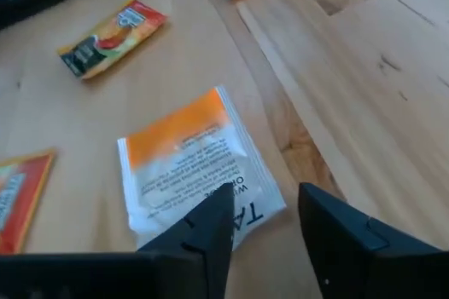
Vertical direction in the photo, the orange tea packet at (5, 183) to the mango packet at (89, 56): up.
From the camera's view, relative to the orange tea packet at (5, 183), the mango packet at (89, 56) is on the right.
